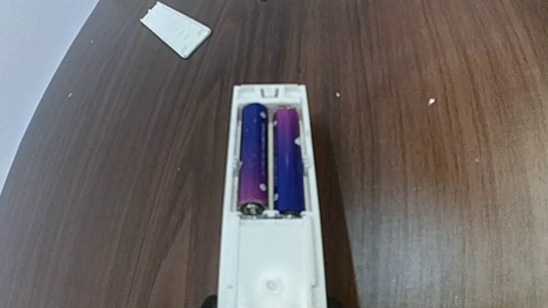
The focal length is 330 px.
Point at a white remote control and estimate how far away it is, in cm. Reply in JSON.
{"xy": [271, 273], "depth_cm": 8.4}
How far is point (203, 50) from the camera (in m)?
0.228
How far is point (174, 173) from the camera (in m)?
0.178
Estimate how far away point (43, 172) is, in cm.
29.9
